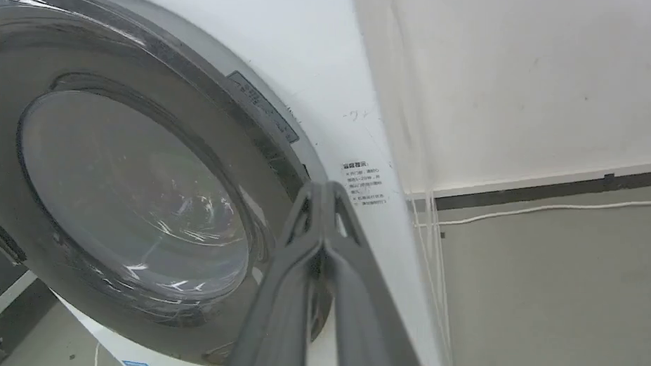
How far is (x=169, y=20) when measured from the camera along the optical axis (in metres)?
0.238

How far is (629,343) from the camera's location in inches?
21.71

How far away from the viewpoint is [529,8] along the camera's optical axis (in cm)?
64.4

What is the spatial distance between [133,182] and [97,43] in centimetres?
22.2

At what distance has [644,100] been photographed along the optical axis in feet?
2.271

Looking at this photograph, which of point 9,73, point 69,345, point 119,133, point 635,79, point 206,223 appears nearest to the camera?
point 9,73

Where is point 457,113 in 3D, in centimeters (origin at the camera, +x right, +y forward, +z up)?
(29.7, 78.2, 15.8)

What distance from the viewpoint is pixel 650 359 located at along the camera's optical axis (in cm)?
52.3

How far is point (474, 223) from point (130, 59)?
843 mm

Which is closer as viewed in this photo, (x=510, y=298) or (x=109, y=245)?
(x=109, y=245)

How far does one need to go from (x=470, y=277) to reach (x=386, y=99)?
61.2 centimetres

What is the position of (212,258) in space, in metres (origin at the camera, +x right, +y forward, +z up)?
(-0.146, 0.440, -0.096)

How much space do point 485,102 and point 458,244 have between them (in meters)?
0.335

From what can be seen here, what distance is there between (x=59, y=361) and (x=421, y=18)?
125.8 cm

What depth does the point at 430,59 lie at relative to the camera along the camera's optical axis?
72.7cm

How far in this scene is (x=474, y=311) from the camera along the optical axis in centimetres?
68.5

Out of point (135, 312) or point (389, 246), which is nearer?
point (389, 246)

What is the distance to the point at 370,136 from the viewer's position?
0.892 ft

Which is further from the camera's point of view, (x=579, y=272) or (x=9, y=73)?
(x=579, y=272)

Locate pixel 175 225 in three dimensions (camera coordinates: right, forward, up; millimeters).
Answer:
(-197, 444, -55)

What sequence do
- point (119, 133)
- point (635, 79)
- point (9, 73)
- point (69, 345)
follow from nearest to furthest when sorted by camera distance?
point (9, 73) → point (119, 133) → point (635, 79) → point (69, 345)

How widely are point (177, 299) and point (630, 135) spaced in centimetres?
93.6

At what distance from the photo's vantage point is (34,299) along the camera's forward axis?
47.62 inches
